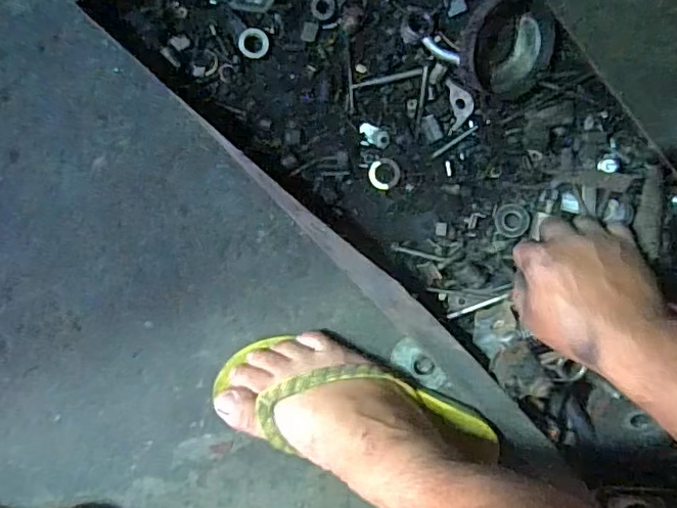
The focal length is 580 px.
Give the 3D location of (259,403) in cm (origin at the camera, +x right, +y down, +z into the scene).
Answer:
(-7.0, 13.4, 55.2)

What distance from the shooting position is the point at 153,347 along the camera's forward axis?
0.61m

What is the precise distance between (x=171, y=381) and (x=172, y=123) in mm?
258

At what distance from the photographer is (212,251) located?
588 millimetres

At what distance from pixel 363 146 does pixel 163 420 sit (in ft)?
1.12

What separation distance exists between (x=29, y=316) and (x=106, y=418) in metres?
0.13

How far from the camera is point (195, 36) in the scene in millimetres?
533

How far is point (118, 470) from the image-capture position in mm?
628

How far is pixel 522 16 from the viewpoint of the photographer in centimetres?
49.9

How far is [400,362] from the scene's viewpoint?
1.953ft

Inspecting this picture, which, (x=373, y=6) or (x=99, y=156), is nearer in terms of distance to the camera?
(x=373, y=6)

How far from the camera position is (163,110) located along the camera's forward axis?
0.57 metres

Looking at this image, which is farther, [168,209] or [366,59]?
[168,209]

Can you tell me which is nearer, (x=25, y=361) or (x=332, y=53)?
(x=332, y=53)

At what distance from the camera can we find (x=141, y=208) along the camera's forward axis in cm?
59.0

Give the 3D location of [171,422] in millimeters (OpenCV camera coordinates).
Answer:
(-165, 166, 617)

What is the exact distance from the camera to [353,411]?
524 mm

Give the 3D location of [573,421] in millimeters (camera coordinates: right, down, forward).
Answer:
(232, 162, 565)

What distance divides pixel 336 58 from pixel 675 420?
39.7cm

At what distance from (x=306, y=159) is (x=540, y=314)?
0.26m

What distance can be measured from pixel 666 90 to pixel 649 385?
1.118 ft
